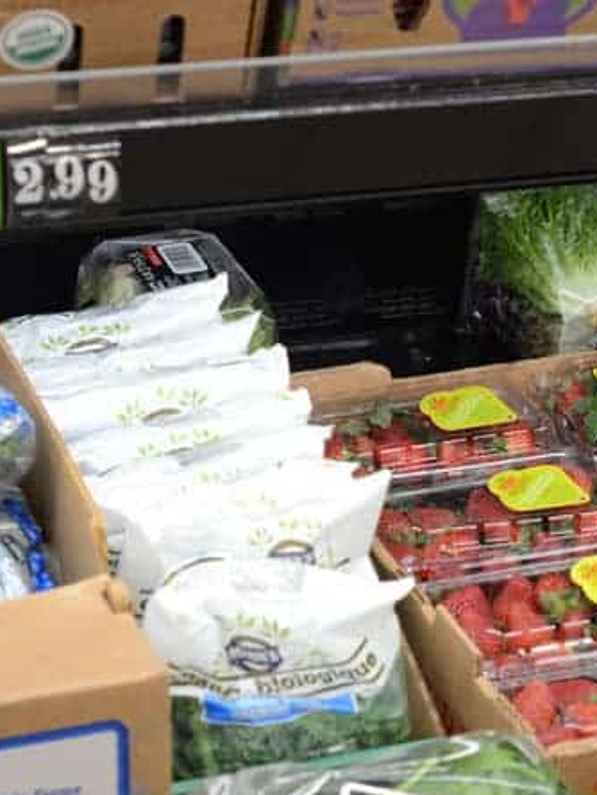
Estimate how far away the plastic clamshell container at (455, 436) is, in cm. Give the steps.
Opposite edges: (327, 456), (551, 416)
Actual size ≈ 25.9 cm
Size in the image = √((551 − 327)² + (456 − 416)²) = 228 px
Focal length ≈ 2150 px
Distance from the camera = focal length × actual size ÷ size in the image = 2150 × 25.9 ÷ 228 = 244.2 cm
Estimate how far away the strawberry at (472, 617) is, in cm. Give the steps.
Opposite edges: (459, 589), (496, 655)
Actual size ≈ 7.6 cm
Size in the image = √((496 − 459)² + (655 − 589)²) = 76 px
Distance from the camera = focal length × actual size ÷ size in the image = 2150 × 7.6 ÷ 76 = 215.0 cm
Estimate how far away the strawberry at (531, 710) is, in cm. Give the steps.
Opposite edges: (534, 680), (534, 733)
Actual size ≈ 4.9 cm
Size in the image = 733 − 680 = 53 px
Distance from the camera = focal length × actual size ÷ size in the image = 2150 × 4.9 ÷ 53 = 198.8 cm
